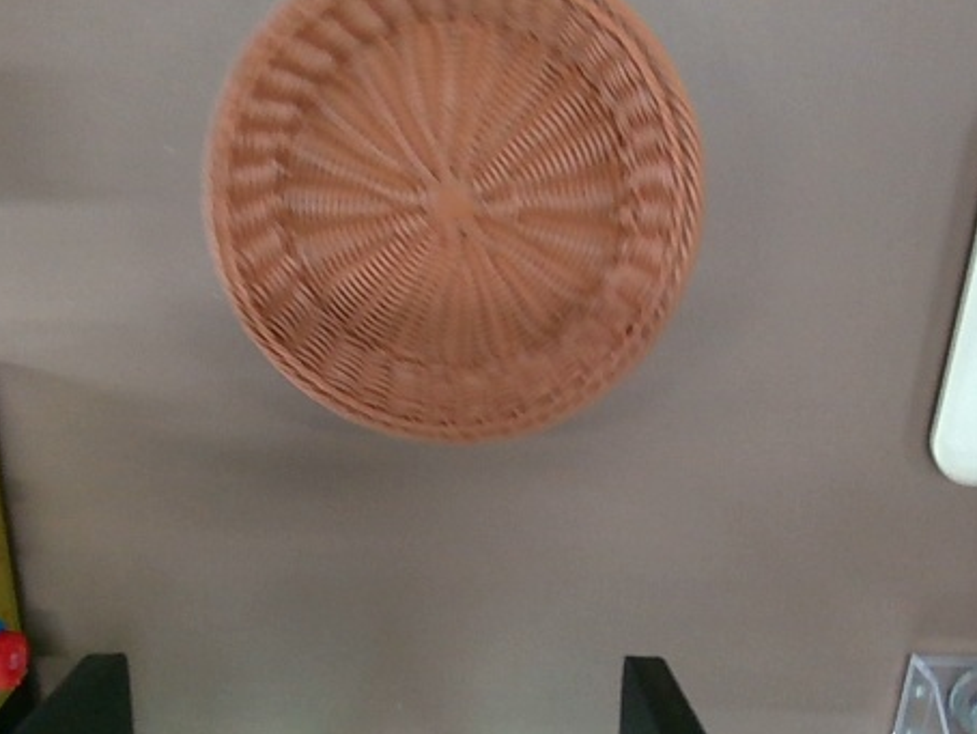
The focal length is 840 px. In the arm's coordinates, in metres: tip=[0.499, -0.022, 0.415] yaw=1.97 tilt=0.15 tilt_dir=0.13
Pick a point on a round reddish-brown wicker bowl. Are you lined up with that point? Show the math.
Round reddish-brown wicker bowl: at (455, 207)
Spot straight below the gripper: (447, 288)
Gap right in the picture ≈ 0.005 m
Gap up in the picture ≈ 0.052 m
Picture right, in the arm's axes = (cos(yaw), sin(yaw)) = (cos(1.97), sin(1.97)) = (-0.389, 0.921)
Picture up, in the arm's axes = (-sin(yaw), cos(yaw)) = (-0.921, -0.389)
Move = gap right * picture right + gap up * picture up = 0.005 * (-0.389, 0.921) + 0.052 * (-0.921, -0.389) = (-0.050, -0.016) m
Goal = tip + move = (0.499, -0.022) + (-0.050, -0.016) = (0.449, -0.038) m
Distance to move = sqrt((-0.050)^2 + (-0.016)^2) = 0.052 m
Lined up (within 0.02 m)? 0.052 >= 0.02, so no
